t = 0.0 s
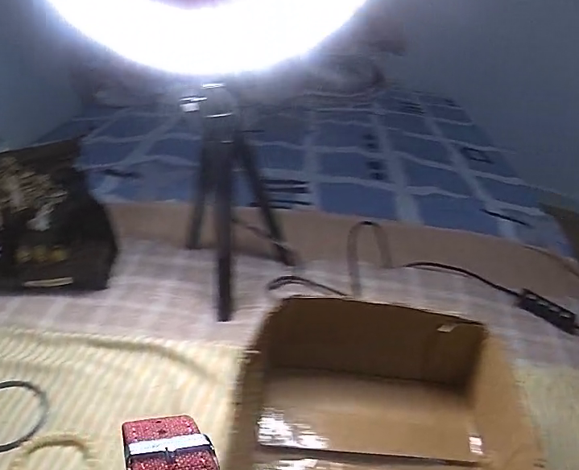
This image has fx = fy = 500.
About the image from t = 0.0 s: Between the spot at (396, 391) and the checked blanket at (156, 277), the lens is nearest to the spot at (396, 391).
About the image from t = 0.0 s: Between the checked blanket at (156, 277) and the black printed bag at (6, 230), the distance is sixteen centimetres.
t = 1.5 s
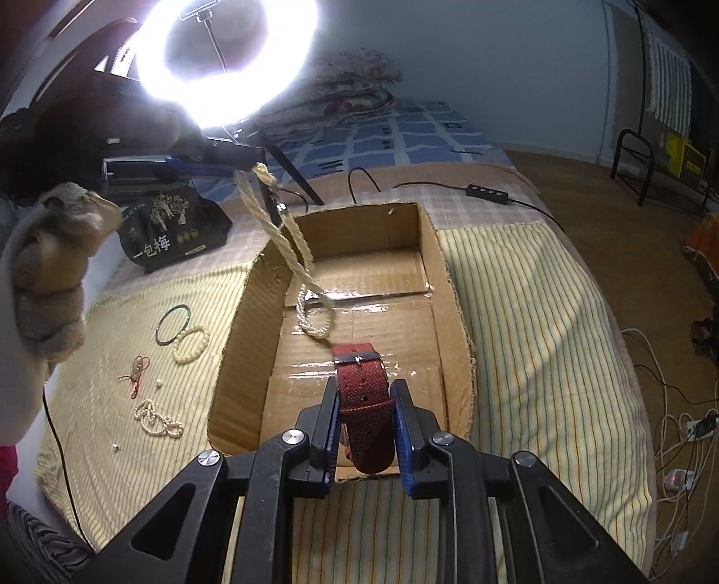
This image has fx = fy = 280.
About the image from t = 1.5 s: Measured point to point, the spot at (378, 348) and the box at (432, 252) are eleven centimetres apart.
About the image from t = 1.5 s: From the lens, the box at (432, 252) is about twenty-six centimetres away.
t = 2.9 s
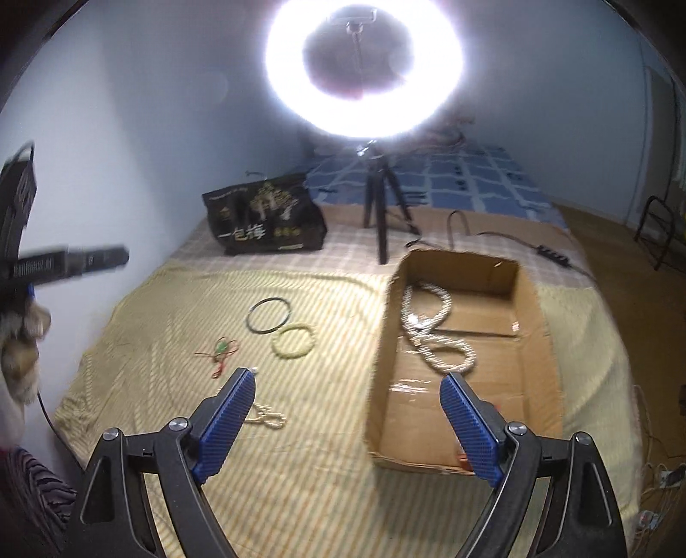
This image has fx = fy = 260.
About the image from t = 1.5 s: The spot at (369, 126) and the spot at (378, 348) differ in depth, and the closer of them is the spot at (378, 348).
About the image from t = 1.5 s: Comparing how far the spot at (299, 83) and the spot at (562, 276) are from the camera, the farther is the spot at (299, 83).
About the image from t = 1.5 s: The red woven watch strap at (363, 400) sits ten centimetres from the camera.
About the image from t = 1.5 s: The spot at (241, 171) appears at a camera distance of sixteen centimetres.
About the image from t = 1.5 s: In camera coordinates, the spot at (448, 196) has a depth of forty centimetres.
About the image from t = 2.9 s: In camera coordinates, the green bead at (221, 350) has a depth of thirty-four centimetres.
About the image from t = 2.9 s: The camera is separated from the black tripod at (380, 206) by forty-two centimetres.
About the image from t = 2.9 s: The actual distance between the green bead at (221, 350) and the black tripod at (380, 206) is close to thirty-three centimetres.
